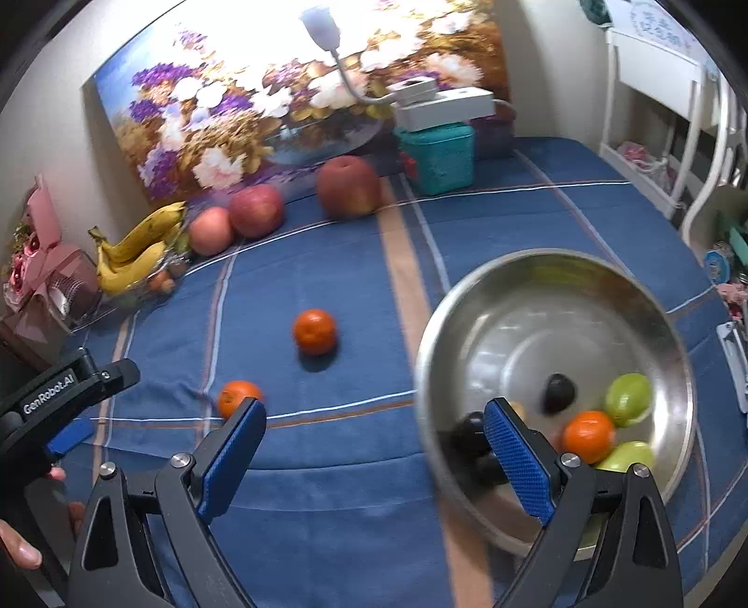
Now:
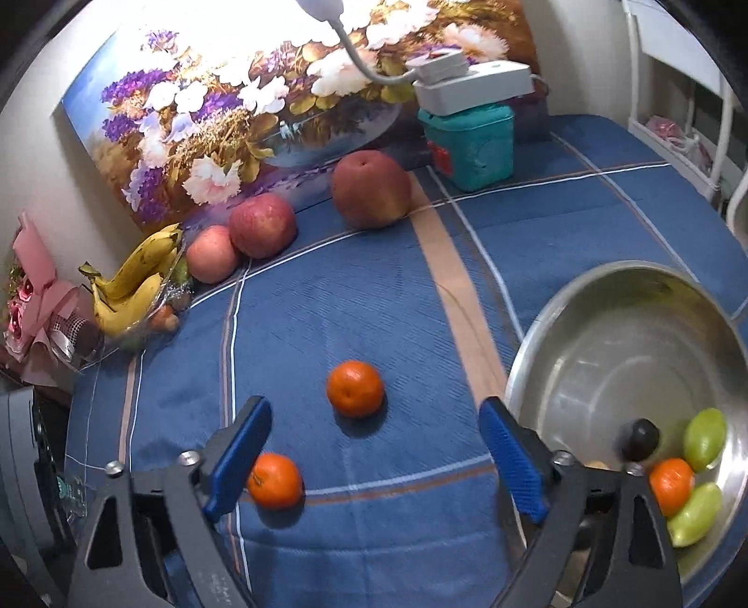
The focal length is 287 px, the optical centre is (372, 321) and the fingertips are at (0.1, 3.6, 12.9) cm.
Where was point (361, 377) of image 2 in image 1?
[319, 319]
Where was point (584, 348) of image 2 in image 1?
[504, 316]
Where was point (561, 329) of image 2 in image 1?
[478, 298]
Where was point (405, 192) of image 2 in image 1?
[375, 192]
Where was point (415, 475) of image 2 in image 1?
[357, 403]
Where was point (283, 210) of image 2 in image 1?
[275, 200]
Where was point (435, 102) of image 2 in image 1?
[407, 120]
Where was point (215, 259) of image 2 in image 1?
[213, 235]
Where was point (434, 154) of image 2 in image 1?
[405, 163]
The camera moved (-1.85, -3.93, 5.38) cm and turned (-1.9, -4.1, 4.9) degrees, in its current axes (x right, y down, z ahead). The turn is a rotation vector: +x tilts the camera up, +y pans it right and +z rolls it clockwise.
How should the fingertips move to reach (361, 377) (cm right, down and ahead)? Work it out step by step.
Same point in image 1: (319, 319)
Lens distortion: small
Corrected for the turn = (319, 319) rotated by (1.9, 4.1, -4.9) degrees = (340, 313)
Shift in y = 313 − 377 = -64 px
Pixels from centre = 313 − 321 = -8 px
Depth = (focal length × move down − pixels from centre × move ahead) ÷ shift = (287 × (-3.93) − (-8) × 5.38) ÷ (-64) = (-1127.91 − (-43.04)) ÷ (-64) = -1084.87 ÷ (-64) = 17.0 cm
Right of the camera = (x − centre x) × depth ÷ focal length = (361 − 372) × 17.0 ÷ 287 = -0.7 cm
Down from the camera = (y − centre y) × depth ÷ focal length = (377 − 321) × 17.0 ÷ 287 = 3.3 cm
From the fingertips = (right, down, depth) − fingertips = (-0.7, 3.3, 17.0) − (0.1, 3.6, 12.9) = (-0.8, -0.3, 4.1) cm
If I closed now, would that point be between the fingertips? no
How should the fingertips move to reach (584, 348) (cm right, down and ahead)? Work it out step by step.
Same point in image 1: (504, 316)
Lens distortion: too large to triangulate
Depth ≈ 15.3 cm
Right of the camera ≈ 14.1 cm
Down from the camera ≈ 1.8 cm
From the fingertips = (right, down, depth) − fingertips = (14.1, 1.8, 15.3) − (0.1, 3.6, 12.9) = (14.0, -1.8, 2.4) cm
If I closed now, would that point be between the fingertips? no
